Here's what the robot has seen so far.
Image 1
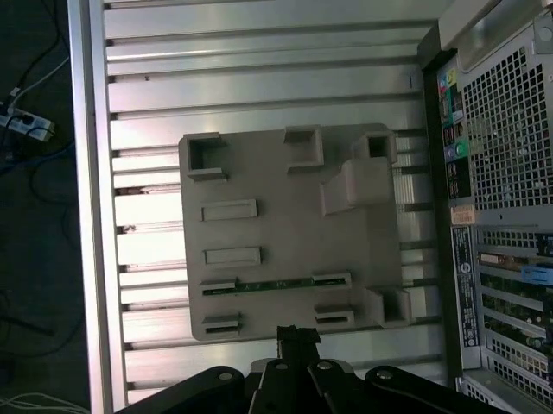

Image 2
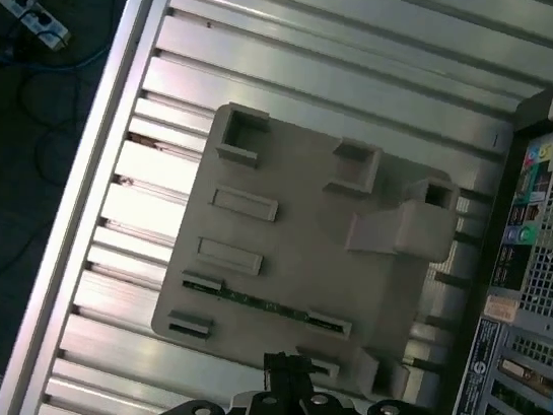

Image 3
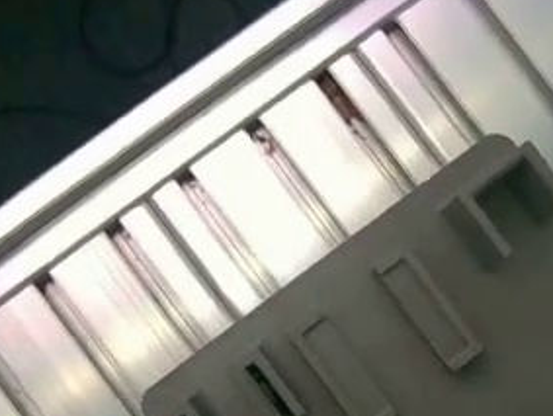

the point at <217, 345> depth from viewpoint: 13.4 inches
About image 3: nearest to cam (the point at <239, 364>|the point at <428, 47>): the point at <239, 364>
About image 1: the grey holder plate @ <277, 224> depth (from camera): 13.6 inches
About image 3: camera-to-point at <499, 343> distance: 13.2 inches
